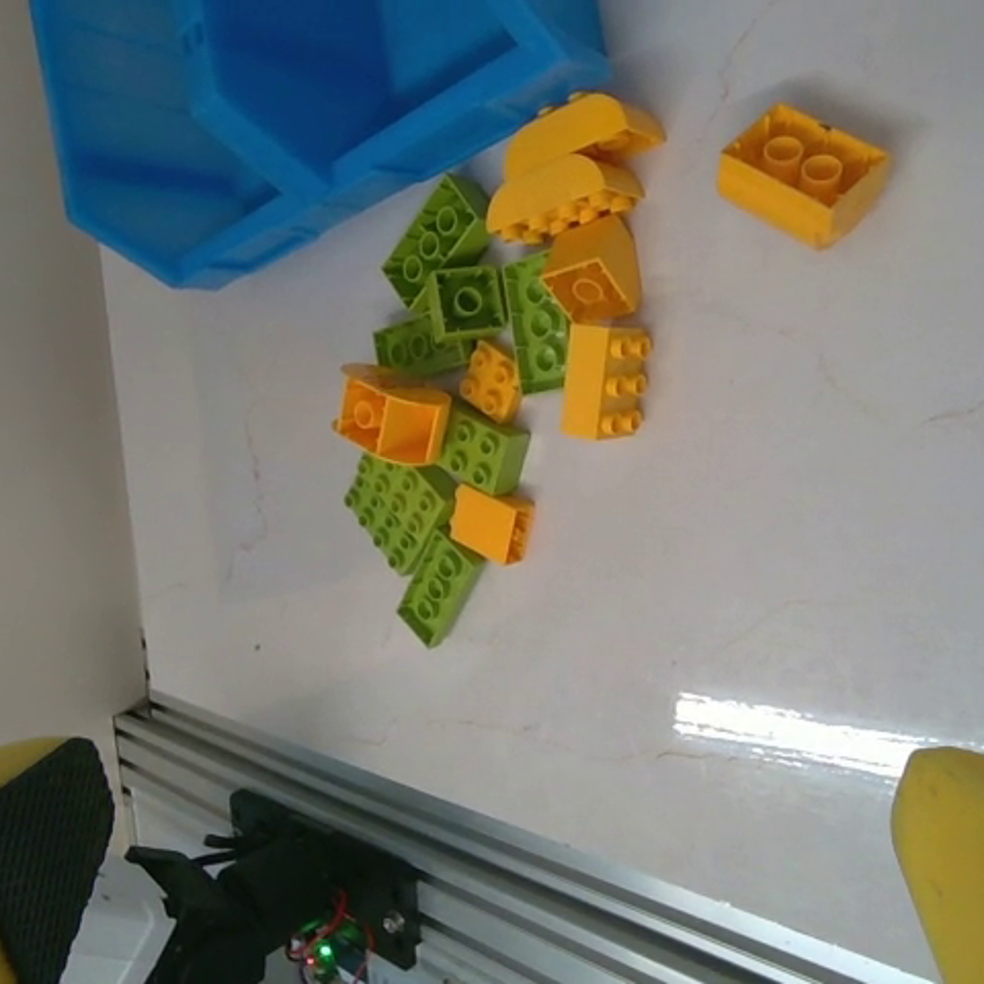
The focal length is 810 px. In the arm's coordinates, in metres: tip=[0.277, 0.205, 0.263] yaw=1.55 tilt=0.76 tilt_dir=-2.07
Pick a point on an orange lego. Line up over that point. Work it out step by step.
Orange lego: at (593, 271)
Where the gripper would land: (952, 511)
Offset right in the image ≈ -0.138 m
Offset up in the image ≈ 0.090 m
Image right, in the arm's axes = (cos(yaw), sin(yaw)) = (cos(1.55), sin(1.55)) = (0.021, 1.000)
Image up, in the arm's axes = (-sin(yaw), cos(yaw)) = (-1.000, 0.021)
Move = offset right * image right + offset up * image up = -0.138 * (0.021, 1.000) + 0.090 * (-1.000, 0.021) = (-0.093, -0.136) m
Goal = tip + move = (0.277, 0.205) + (-0.093, -0.136) = (0.184, 0.069) m
Length of the move = sqrt((-0.093)^2 + (-0.136)^2) = 0.165 m
Lined up before the move (within 0.02 m)? 0.165 >= 0.02, so no
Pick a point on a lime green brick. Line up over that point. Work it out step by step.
Lime green brick: at (445, 575)
Where the gripper would land: (952, 511)
Offset right in the image ≈ -0.239 m
Offset up in the image ≈ -0.061 m
Image right, in the arm's axes = (cos(yaw), sin(yaw)) = (cos(1.55), sin(1.55)) = (0.021, 1.000)
Image up, in the arm's axes = (-sin(yaw), cos(yaw)) = (-1.000, 0.021)
Move = offset right * image right + offset up * image up = -0.239 * (0.021, 1.000) + (-0.061) * (-1.000, 0.021) = (0.056, -0.240) m
Goal = tip + move = (0.277, 0.205) + (0.056, -0.240) = (0.333, -0.035) m
Length of the move = sqrt(0.056^2 + (-0.240)^2) = 0.246 m
Lined up before the move (within 0.02 m)? 0.246 >= 0.02, so no
